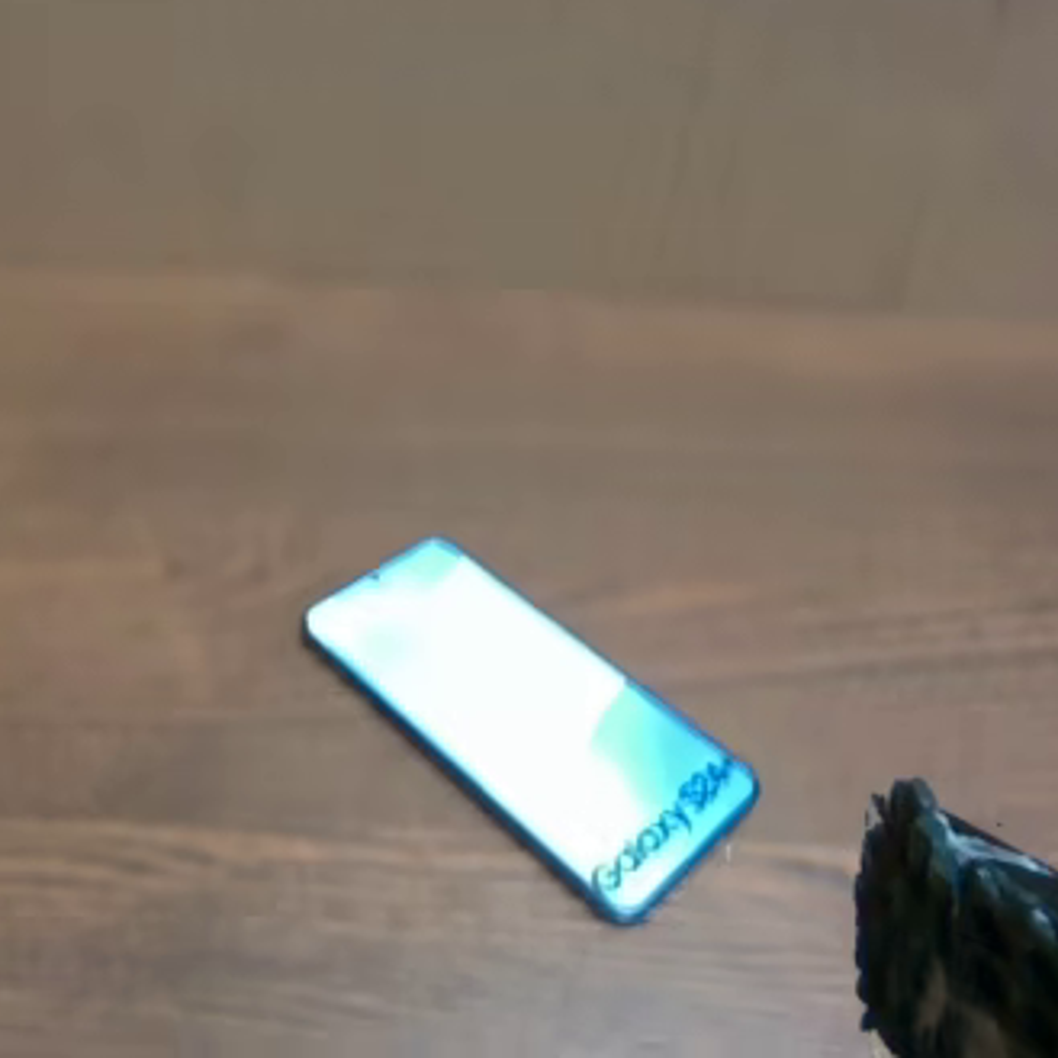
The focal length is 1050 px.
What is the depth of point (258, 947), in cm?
29.8
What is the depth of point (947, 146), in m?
0.58
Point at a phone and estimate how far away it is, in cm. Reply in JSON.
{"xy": [590, 766], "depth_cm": 34.3}
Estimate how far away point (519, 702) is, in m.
0.36
